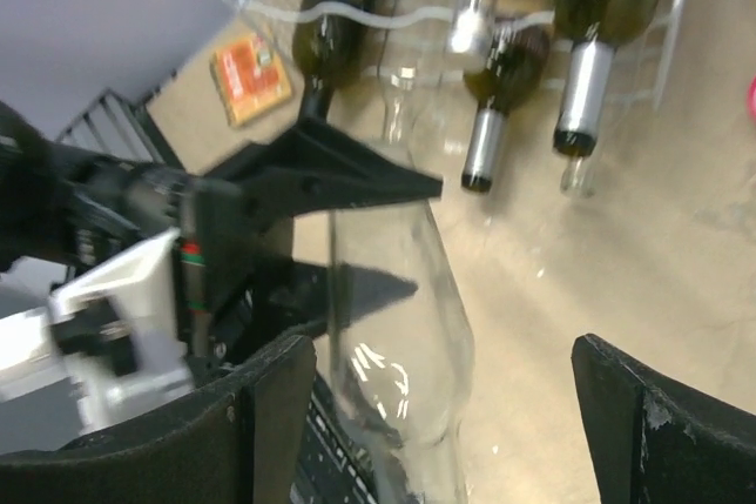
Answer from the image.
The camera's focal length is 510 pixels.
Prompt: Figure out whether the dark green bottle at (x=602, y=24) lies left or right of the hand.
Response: right

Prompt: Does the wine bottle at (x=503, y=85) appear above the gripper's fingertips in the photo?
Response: yes

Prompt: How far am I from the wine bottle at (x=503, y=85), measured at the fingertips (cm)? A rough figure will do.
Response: 36

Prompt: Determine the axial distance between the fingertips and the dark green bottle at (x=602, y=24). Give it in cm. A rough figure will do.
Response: 26

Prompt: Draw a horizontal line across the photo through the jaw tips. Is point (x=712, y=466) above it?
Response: no

